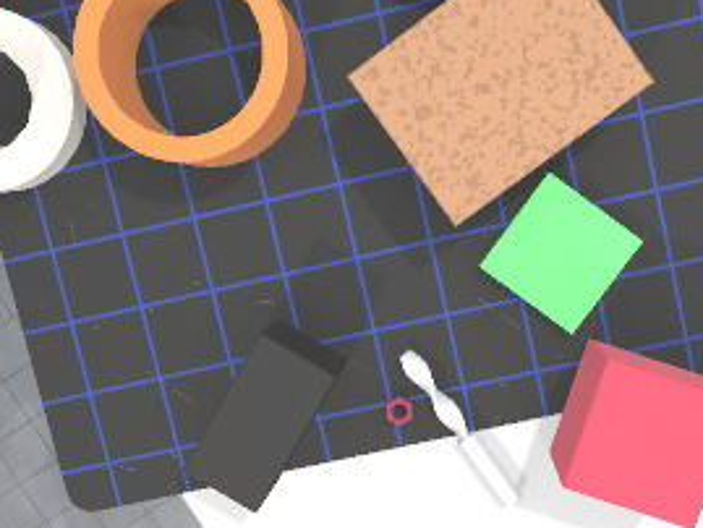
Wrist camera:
Please tell me whether the block at pixel (641, 435) or the point at (466, 521) is farther from the camera.
point at (466, 521)
How far back from the lens is the nut at pixel (398, 419)? Answer in centimetres. Roughly is fine. Leave out the unit.
46
Which sits closer to the camera, the box at pixel (500, 77) or the point at (14, 338), in this frame?
box at pixel (500, 77)
Determine the distance from the tile at pixel (560, 252) to the nut at pixel (398, 419). Answer in centimetres. Roughly is fine. Leave out the unit.
12
